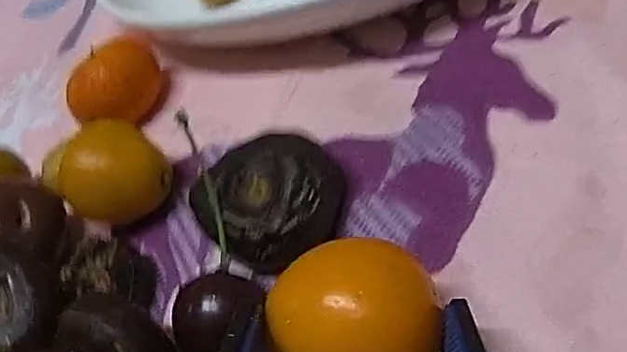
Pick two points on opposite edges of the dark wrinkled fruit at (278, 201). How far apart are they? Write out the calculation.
Actual size ≈ 3.7 cm
Edge pixels: (222, 213), (344, 188)
Size in pixels = √((344 - 222)² + (213 - 188)²) = 125 px
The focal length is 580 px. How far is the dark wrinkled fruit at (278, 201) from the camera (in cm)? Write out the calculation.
Depth = focal length × actual size / size in pixels = 580 × 3.7 / 125 = 17.2 cm
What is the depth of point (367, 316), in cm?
11.0
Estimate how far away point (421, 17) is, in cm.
23.2
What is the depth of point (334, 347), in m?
0.110
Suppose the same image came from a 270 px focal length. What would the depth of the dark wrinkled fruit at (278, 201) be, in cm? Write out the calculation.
Depth = focal length × actual size / size in pixels = 270 × 3.7 / 125 = 8.0 cm
